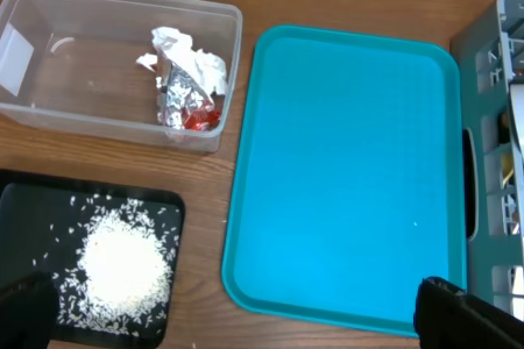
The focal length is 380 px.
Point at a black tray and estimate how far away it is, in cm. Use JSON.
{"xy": [20, 204], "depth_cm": 50.7}
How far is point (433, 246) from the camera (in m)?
0.491
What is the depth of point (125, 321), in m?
0.464
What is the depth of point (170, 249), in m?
0.490
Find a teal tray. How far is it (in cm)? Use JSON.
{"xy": [346, 209], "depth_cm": 50.5}
